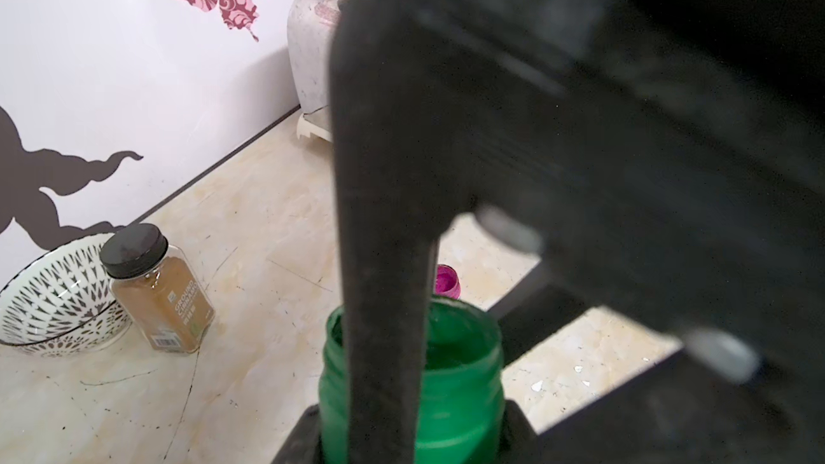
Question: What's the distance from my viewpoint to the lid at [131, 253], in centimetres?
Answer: Depth: 31.7 cm.

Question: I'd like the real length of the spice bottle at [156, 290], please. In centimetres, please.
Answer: It measures roughly 11.1 cm.

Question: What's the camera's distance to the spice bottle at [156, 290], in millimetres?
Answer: Looks like 323 mm.

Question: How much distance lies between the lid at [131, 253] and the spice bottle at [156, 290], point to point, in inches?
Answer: The distance is about 1.2 in.

